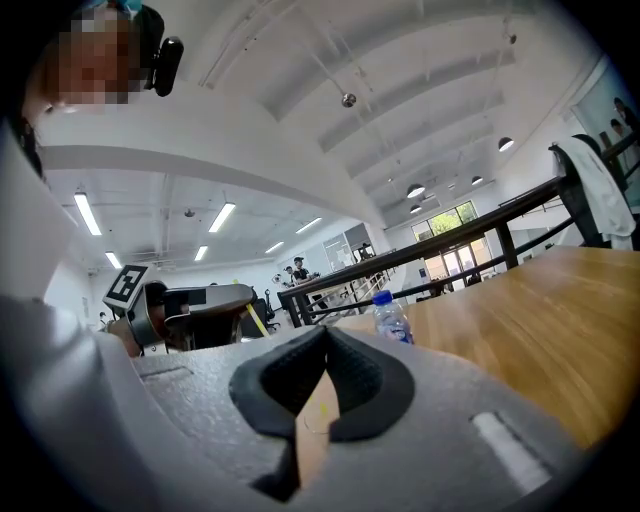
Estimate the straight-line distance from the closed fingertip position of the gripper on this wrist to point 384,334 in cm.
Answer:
22.9

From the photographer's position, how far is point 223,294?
6.02 inches

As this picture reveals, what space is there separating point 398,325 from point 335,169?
3.95m

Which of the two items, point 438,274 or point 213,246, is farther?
point 438,274

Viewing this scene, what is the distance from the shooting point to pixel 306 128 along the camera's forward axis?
2.62 meters

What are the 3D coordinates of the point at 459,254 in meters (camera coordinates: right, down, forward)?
(5.995, 0.088, 5.299)

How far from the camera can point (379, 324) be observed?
0.28 meters

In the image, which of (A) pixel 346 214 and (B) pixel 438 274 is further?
(B) pixel 438 274

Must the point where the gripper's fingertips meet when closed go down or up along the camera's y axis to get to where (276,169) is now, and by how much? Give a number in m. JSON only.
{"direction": "up", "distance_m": 1.086}

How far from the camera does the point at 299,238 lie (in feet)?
20.91

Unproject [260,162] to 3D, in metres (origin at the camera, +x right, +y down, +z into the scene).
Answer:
(-0.707, -1.029, 1.511)

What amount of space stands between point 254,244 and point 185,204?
3518mm

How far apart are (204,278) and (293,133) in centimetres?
599.5

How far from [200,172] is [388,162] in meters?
4.87

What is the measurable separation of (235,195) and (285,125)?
2.17 meters

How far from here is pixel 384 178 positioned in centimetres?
487.6

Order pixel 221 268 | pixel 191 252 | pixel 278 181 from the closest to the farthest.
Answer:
pixel 278 181, pixel 191 252, pixel 221 268

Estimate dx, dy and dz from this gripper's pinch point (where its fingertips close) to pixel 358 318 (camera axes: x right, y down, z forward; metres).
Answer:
(0.200, 0.301, 0.655)

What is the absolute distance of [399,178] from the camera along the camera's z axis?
4920 millimetres

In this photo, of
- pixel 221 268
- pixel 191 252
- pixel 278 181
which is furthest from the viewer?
pixel 221 268

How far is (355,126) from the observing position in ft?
9.03

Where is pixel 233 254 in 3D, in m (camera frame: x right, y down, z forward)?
(-3.756, 0.084, 5.863)

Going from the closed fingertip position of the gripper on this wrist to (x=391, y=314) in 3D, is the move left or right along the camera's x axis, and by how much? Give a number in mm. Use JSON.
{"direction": "right", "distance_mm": 141}

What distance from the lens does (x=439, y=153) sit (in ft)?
12.71

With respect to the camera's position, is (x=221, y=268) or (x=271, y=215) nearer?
(x=271, y=215)

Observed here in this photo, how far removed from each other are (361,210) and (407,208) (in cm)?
344.8

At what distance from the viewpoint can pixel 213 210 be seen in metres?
3.51
